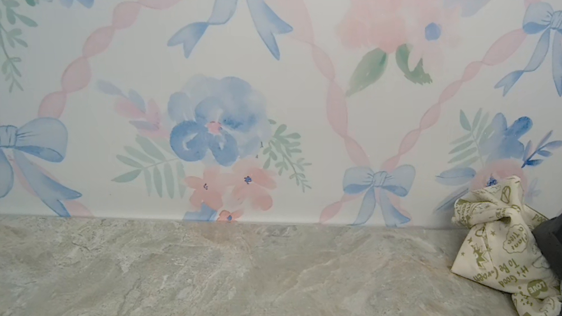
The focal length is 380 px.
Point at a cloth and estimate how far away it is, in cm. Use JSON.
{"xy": [500, 259], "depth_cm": 56.7}
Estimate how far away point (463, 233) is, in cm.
72.1
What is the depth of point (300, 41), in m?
0.57
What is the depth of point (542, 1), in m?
0.65
